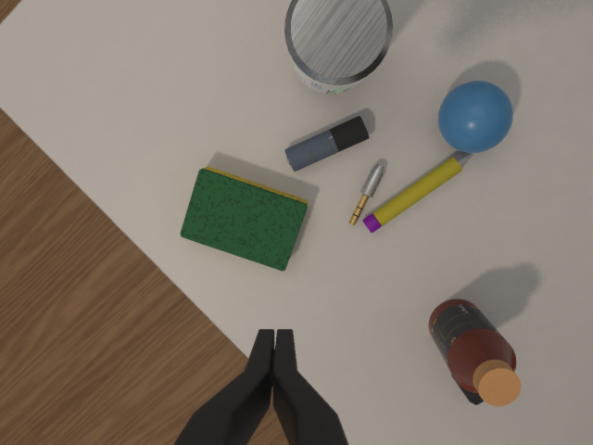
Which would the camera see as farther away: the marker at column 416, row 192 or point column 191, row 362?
I'd go with point column 191, row 362.
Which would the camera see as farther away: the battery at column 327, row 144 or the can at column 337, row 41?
I'd go with the battery.
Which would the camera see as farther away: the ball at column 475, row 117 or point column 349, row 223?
I'd go with point column 349, row 223.
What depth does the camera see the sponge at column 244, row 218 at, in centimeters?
I'd estimate 41.9 centimeters.
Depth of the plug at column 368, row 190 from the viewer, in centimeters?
It's 42.5 centimeters away.
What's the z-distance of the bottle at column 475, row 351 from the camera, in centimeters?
37.1 centimeters or so.
